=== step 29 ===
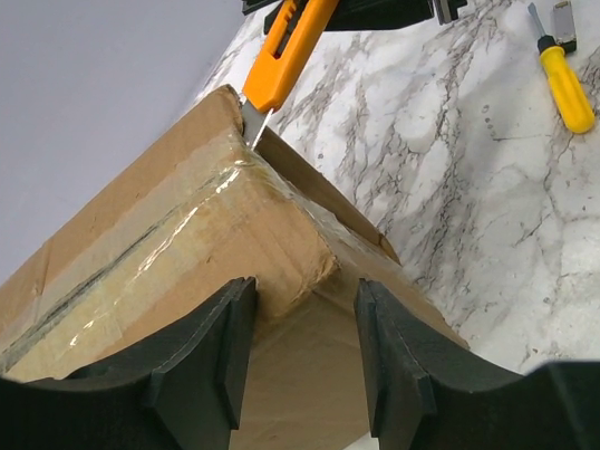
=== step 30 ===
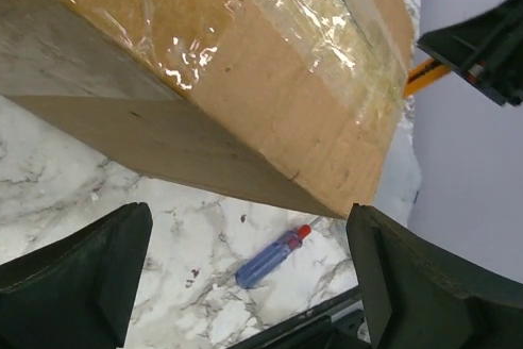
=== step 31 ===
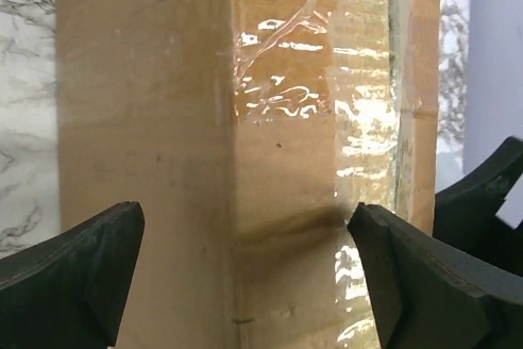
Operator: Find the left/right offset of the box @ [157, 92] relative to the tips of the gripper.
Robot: 3.4cm to the left
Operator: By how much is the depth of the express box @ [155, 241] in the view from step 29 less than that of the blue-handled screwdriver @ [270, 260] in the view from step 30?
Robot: 29.1cm
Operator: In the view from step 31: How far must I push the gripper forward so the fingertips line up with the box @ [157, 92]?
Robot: 3.9cm
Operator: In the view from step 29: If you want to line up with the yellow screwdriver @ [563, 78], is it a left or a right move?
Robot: right
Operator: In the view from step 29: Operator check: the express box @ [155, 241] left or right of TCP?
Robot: left
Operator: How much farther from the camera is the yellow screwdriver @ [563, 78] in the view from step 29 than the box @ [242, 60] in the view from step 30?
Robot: 19.3cm
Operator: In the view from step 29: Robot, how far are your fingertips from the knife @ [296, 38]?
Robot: 12.1cm
